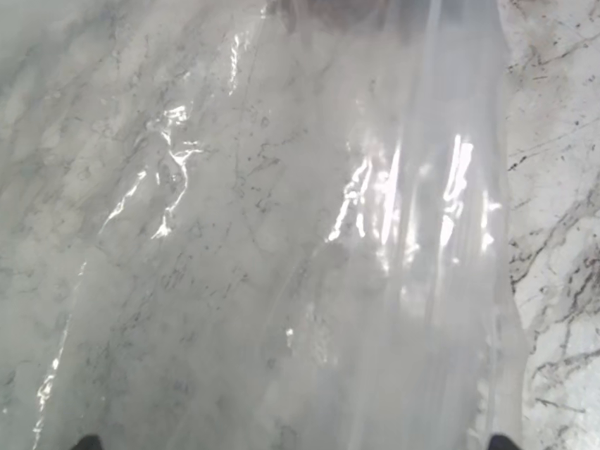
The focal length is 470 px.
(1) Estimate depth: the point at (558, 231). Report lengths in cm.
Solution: 18 cm
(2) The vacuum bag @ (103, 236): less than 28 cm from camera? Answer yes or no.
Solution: yes
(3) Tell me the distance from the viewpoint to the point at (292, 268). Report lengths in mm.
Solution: 193 mm
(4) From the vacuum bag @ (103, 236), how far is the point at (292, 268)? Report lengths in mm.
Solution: 87 mm
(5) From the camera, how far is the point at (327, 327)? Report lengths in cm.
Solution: 19 cm
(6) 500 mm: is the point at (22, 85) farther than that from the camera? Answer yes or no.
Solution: no
